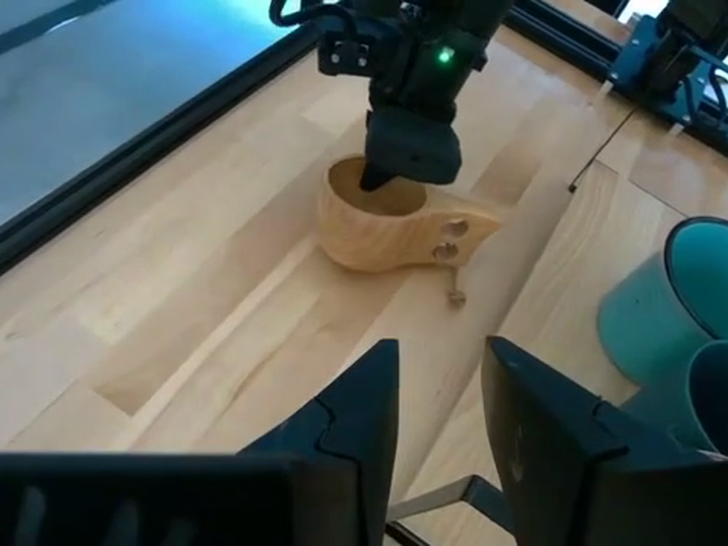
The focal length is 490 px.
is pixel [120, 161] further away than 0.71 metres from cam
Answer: no
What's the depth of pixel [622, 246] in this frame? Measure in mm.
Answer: Estimated at 448 millimetres.
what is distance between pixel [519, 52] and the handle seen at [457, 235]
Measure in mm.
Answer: It comes to 378 millimetres.
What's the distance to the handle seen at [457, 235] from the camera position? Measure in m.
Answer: Looks like 0.418 metres.
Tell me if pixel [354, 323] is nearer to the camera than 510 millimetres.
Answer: yes
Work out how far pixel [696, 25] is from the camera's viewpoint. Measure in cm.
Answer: Depth: 53.8 centimetres.
